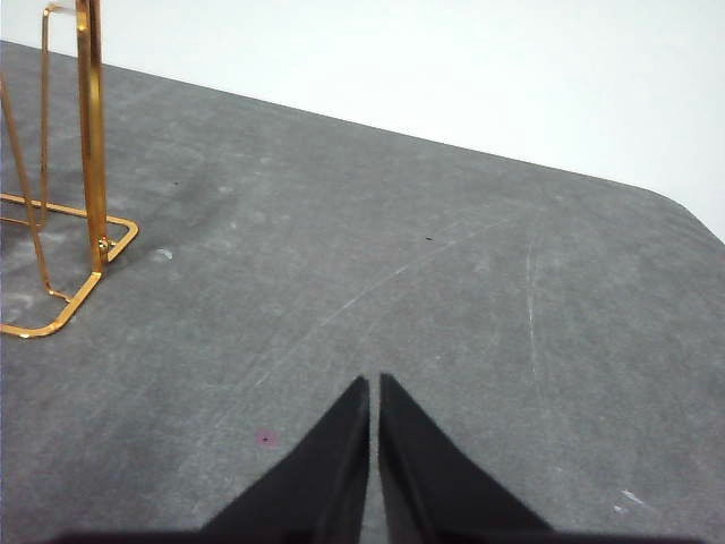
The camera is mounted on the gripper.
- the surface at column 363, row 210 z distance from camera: 483mm.
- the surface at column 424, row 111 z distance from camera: 695mm.
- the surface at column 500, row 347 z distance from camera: 351mm.
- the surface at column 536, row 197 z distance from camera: 616mm.
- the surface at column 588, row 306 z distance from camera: 425mm.
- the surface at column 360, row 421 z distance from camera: 98mm.
